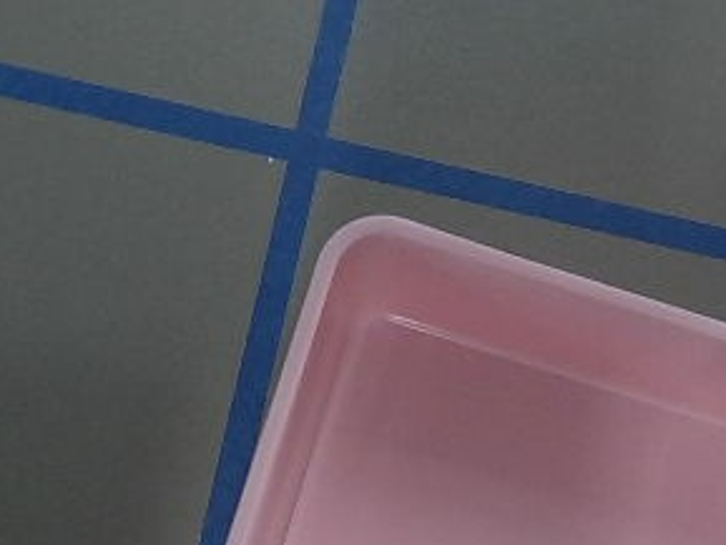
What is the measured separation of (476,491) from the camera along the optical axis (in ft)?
1.167

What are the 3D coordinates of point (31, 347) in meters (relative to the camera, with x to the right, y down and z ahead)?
(-0.102, 0.023, 0.360)

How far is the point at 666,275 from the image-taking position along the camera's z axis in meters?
0.369

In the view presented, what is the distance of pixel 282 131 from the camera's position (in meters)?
0.371

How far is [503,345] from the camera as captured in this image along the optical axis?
354mm

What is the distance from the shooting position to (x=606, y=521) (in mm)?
356

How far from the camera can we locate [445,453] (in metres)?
0.357

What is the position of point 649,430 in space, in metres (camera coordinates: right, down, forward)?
(0.090, 0.049, 0.358)

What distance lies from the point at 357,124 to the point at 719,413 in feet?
0.476

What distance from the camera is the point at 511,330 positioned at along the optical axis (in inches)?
13.07

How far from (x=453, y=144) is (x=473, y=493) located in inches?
4.35

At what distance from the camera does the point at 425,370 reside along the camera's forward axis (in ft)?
1.180

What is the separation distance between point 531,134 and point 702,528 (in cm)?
13.6

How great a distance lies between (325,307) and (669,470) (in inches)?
5.97

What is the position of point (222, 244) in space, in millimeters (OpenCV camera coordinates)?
(-44, -8, 366)

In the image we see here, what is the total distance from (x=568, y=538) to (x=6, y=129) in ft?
0.709

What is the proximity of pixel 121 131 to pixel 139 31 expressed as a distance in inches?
1.28

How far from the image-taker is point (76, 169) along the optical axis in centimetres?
36.8
